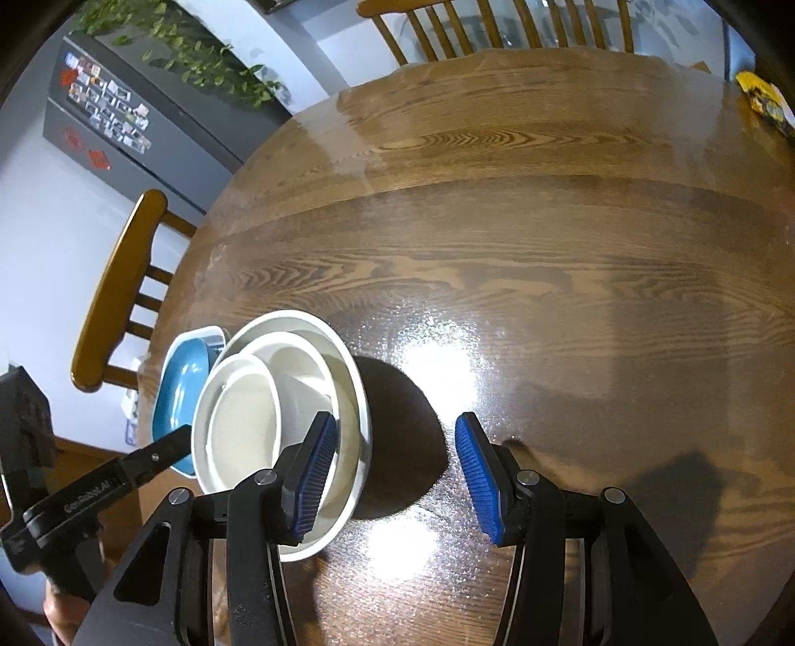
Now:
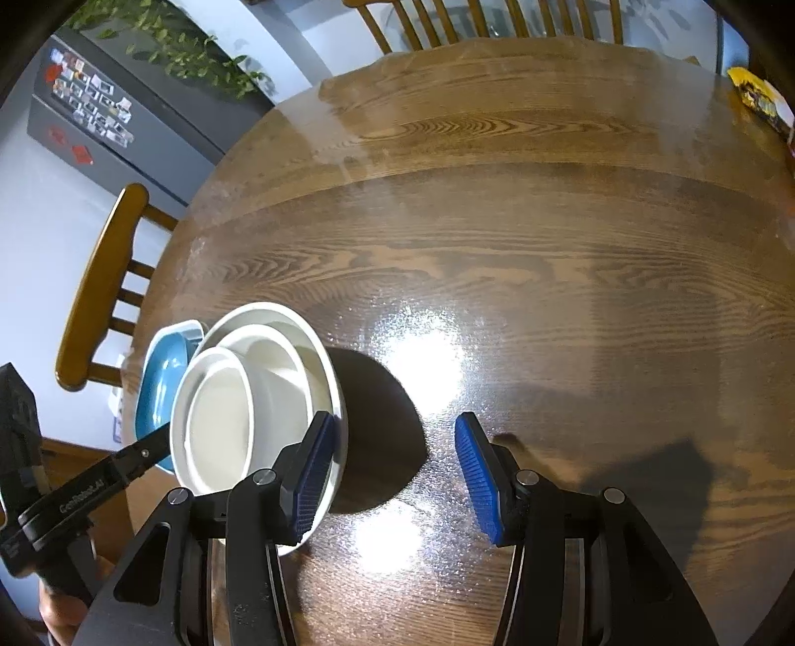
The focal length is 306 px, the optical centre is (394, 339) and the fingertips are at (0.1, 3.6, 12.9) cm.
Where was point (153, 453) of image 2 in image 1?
[163, 456]
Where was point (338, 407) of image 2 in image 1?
[364, 415]
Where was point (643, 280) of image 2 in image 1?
[657, 290]
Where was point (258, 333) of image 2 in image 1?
[283, 340]
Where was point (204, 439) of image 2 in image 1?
[227, 444]
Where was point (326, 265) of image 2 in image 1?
[349, 274]
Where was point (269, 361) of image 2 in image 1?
[295, 368]
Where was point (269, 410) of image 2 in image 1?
[294, 417]
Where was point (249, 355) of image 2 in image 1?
[273, 362]
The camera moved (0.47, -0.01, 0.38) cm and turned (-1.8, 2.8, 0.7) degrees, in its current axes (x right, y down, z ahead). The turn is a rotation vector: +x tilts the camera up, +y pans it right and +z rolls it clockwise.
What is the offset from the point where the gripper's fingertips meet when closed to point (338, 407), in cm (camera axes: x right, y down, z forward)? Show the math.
Match in image 1: (364, 415)
Lens distortion: small
Corrected for the turn = (364, 415) rotated by (1.8, -2.8, -0.7) degrees = (350, 406)
Parallax in x = 350 - 338 = 12 px
Pixels from centre = 350 - 394 = -44 px
Depth = (focal length * move right - pixels from centre * move ahead) / parallax = (306 * 0.47 - (-44) * 0.38) / 12 = (143.82 - (-16.72)) / 12 = 160.54 / 12 = 13.4 cm
Right of the camera = (x - centre x) * depth / focal length = (338 - 394) * 13.4 / 306 = -2.5 cm
Down from the camera = (y - centre y) * depth / focal length = (407 - 339) * 13.4 / 306 = 3.0 cm
Offset = (right, down, depth) - fingertips = (-2.5, 3.0, 13.4) - (0.1, 3.6, 12.9) = (-2.6, -0.6, 0.5) cm
Between the fingers? maybe
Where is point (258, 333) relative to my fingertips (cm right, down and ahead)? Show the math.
Match in image 1: (283, 340)
Lens distortion: small
Corrected for the turn = (283, 340) rotated by (1.8, -2.8, -0.7) degrees = (266, 332)
Parallax in x = 266 - 258 = 8 px, too small to triangulate
Depth by eye: about 15.2 cm
Right of the camera: about -7.3 cm
Down from the camera: about -0.3 cm
Offset = (right, down, depth) - fingertips = (-7.3, -0.3, 15.2) - (0.1, 3.6, 12.9) = (-7.4, -3.9, 2.3) cm
Between the fingers? no
